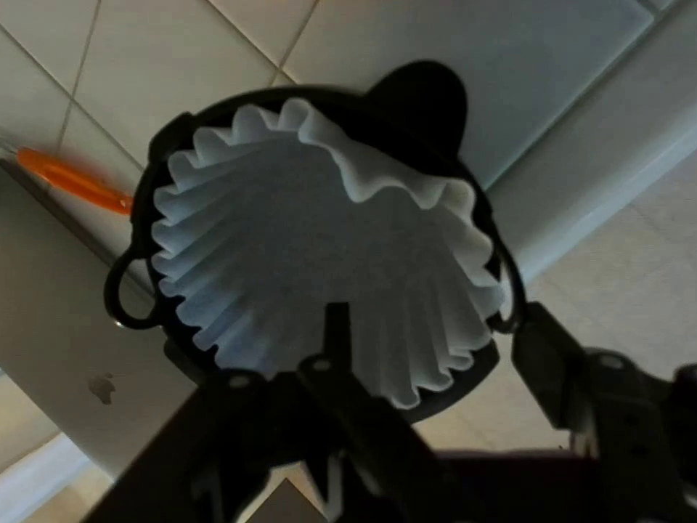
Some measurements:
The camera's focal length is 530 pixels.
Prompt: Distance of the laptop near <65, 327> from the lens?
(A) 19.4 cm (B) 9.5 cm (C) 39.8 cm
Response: C

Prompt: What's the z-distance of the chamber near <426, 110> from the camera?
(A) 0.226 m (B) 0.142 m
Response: A

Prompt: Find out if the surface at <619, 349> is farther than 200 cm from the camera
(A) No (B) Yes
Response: A

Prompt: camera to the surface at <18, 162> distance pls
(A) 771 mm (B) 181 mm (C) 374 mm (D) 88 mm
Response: C

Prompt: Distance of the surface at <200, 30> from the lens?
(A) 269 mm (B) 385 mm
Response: A

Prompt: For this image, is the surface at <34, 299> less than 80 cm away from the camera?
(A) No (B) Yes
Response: B

